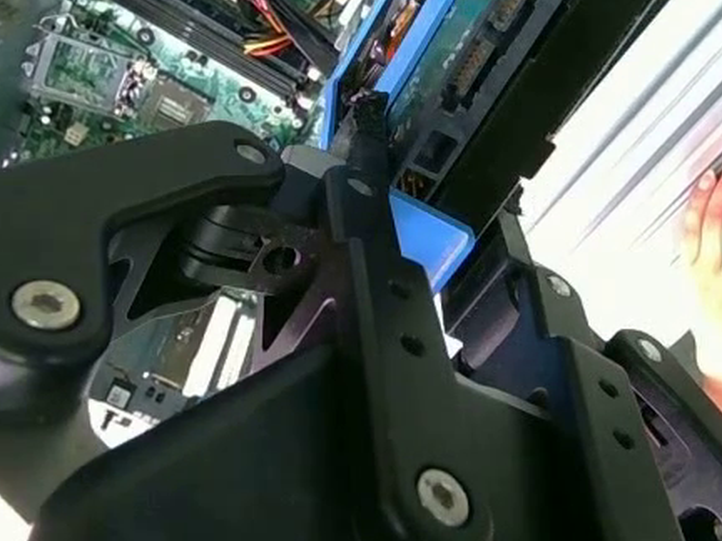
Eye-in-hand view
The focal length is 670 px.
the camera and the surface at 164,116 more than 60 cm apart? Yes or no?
no

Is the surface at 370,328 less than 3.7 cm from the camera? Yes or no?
no

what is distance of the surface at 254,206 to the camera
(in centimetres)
10.5 cm

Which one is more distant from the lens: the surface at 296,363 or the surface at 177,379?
the surface at 177,379

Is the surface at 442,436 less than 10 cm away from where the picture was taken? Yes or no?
yes

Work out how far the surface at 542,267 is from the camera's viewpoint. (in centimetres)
13.1 cm

